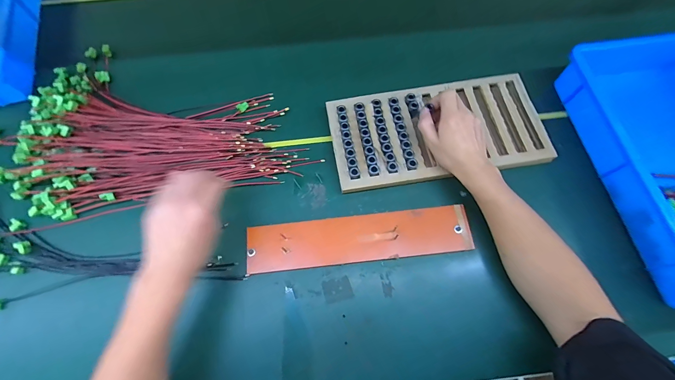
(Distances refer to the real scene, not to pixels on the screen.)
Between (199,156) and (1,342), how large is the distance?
39.4cm

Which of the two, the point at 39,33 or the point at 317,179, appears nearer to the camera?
the point at 317,179

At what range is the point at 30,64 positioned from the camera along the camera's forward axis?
0.558 meters

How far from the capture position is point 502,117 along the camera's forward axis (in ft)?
1.620

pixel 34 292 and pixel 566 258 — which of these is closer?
pixel 566 258

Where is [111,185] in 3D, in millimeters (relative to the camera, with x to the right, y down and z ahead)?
(-375, -7, 480)

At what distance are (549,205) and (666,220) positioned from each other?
0.127m

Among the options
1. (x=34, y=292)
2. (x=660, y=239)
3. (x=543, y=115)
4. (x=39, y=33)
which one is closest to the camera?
(x=660, y=239)

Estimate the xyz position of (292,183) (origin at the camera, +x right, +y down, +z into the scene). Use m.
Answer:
(-0.077, -0.011, 0.491)

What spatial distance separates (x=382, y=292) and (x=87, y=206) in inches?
19.52

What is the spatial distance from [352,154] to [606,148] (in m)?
0.385

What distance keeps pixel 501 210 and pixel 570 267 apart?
0.103 metres

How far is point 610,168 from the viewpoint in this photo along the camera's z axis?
0.442 meters

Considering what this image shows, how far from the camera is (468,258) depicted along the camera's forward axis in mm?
435

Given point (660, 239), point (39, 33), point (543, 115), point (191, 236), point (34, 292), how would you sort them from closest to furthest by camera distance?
1. point (191, 236)
2. point (660, 239)
3. point (34, 292)
4. point (543, 115)
5. point (39, 33)

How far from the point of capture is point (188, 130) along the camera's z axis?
508mm

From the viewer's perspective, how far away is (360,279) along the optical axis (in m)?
0.434

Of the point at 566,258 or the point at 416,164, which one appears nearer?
the point at 566,258

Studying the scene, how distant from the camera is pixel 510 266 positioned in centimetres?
41.6

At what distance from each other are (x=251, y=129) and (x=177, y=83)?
287mm

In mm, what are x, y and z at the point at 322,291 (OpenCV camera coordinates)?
(-22, 149, 428)

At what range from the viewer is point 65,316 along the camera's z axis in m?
0.476

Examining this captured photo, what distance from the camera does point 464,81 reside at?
1.680 feet
